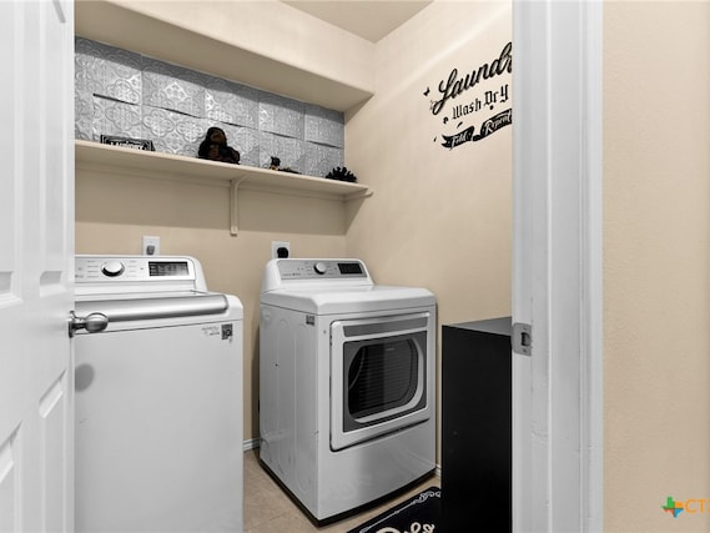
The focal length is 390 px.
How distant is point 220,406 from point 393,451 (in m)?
0.90

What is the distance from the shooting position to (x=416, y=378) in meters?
2.00

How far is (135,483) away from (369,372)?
38.9 inches

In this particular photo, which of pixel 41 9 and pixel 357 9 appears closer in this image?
pixel 41 9

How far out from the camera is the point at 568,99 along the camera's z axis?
63 cm

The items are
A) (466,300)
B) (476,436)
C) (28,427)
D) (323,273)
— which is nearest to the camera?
(28,427)

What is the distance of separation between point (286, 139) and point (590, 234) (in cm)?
223

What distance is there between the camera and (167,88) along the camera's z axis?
7.04 ft

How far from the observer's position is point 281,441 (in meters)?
1.98

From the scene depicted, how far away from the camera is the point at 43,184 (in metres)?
0.65

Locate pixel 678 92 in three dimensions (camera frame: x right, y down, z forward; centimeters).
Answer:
(75, -40, 87)

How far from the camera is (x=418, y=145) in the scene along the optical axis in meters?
2.25

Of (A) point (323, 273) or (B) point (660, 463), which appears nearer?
(B) point (660, 463)

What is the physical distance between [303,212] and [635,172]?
2.07 metres

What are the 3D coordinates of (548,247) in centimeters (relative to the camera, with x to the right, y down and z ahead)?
(33, -3, 65)

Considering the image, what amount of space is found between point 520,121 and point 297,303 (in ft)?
4.37

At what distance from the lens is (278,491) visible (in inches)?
77.2

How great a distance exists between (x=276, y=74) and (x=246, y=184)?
0.66m

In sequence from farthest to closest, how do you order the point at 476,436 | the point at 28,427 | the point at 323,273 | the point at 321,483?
1. the point at 323,273
2. the point at 321,483
3. the point at 476,436
4. the point at 28,427

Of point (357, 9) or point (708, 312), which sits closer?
point (708, 312)

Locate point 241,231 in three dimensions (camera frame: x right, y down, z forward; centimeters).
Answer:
(-69, -21, 237)

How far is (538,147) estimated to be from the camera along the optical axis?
66cm

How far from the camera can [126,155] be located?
1848mm
